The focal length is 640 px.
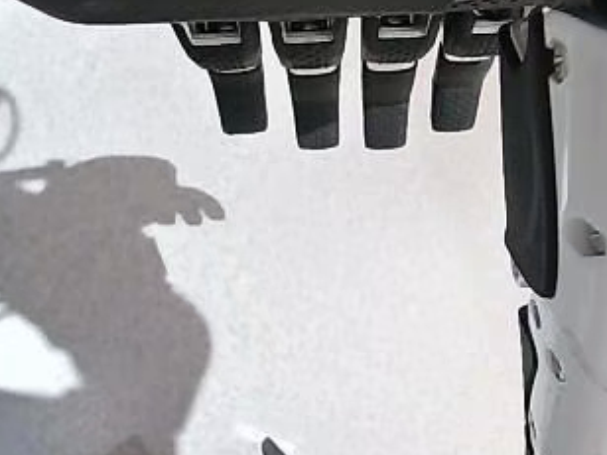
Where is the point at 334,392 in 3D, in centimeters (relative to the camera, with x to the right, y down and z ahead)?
(2.7, 14.6, 57.7)

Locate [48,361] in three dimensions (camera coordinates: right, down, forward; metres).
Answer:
(-0.182, 0.095, 0.478)

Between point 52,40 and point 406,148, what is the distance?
1.121ft

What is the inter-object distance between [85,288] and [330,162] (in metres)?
0.243

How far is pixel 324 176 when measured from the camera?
0.601 metres

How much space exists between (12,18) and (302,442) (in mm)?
413

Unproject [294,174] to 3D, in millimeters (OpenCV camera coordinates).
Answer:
(-9, -50, 587)

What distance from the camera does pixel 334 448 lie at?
0.569 meters

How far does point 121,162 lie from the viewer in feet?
1.700

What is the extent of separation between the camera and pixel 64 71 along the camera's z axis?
0.506 metres

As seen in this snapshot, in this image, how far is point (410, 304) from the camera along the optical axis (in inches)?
24.61

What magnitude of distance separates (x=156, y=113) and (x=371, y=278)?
0.812 ft

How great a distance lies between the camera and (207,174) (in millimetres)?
550

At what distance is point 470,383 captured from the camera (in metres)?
0.644

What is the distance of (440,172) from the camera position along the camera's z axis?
2.177ft

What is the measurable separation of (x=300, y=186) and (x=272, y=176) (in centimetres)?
2.9

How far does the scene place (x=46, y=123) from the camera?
19.54 inches

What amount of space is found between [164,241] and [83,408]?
0.135 m
